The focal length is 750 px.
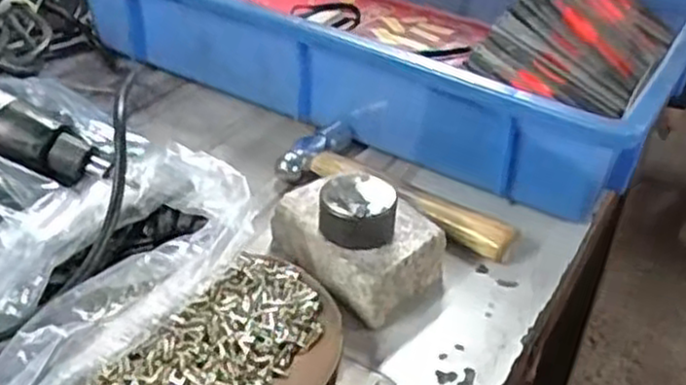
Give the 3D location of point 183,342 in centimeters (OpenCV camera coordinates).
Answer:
(-6.7, 6.3, 32.1)

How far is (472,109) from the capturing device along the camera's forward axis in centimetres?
43.4

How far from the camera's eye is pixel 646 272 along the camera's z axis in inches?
56.03

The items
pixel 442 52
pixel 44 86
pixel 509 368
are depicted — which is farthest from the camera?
pixel 442 52

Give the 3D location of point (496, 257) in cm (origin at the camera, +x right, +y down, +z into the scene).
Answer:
(8.4, 3.5, 40.6)

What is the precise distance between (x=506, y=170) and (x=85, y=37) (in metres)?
0.349

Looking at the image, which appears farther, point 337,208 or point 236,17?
point 236,17

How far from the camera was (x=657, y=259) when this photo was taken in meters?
1.468

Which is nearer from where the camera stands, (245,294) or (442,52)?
(245,294)

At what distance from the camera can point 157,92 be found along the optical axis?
0.561 m

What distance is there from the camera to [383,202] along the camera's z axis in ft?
1.198

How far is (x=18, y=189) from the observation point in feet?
1.211

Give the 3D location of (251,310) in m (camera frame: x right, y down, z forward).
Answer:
(-0.041, 0.053, 0.340)

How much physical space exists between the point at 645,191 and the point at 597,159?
133.1 centimetres

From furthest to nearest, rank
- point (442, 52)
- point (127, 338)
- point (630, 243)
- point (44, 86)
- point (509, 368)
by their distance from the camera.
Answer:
point (630, 243) → point (442, 52) → point (44, 86) → point (509, 368) → point (127, 338)

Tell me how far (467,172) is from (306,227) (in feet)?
0.436

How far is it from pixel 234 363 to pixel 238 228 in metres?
0.072

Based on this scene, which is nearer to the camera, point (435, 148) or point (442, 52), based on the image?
point (435, 148)

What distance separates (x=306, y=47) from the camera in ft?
1.570

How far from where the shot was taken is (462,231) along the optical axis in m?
0.417

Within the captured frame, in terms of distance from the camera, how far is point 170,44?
55.4cm

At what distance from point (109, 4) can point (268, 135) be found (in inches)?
6.49

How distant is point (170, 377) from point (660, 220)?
4.775 ft
